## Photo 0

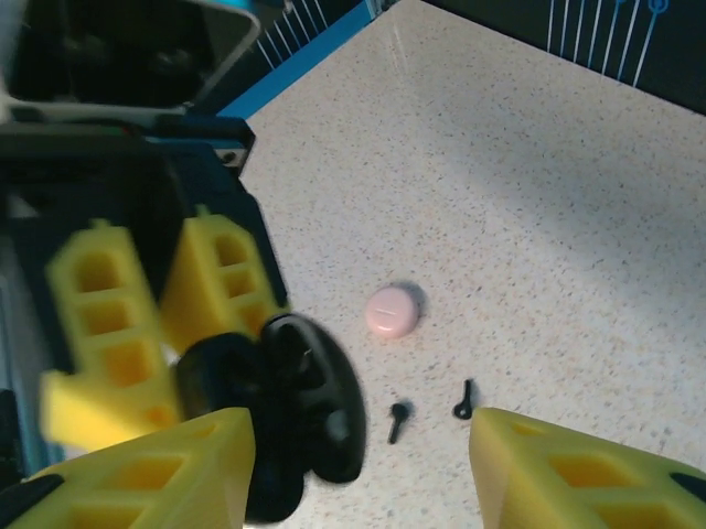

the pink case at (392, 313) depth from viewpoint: 0.39 m.
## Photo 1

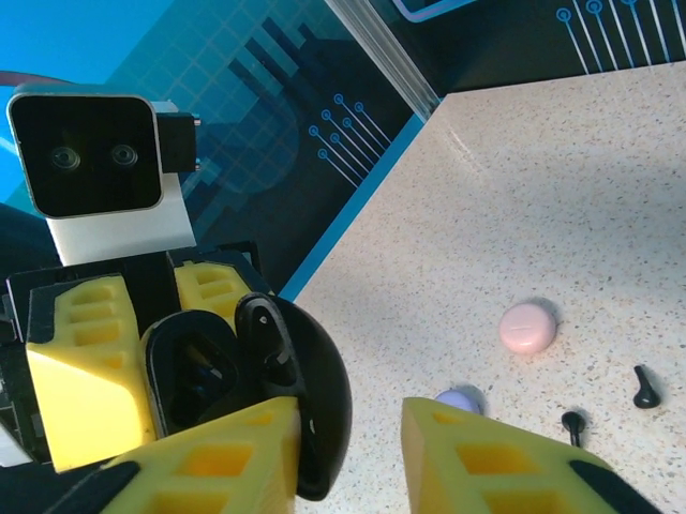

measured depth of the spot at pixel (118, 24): 0.57 m.
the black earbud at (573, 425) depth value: 0.31 m.
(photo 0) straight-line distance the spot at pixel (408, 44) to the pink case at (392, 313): 0.41 m.
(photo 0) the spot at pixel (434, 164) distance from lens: 0.48 m.
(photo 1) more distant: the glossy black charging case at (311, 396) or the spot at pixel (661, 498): The spot at pixel (661, 498).
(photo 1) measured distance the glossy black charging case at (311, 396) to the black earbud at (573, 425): 0.30 m.
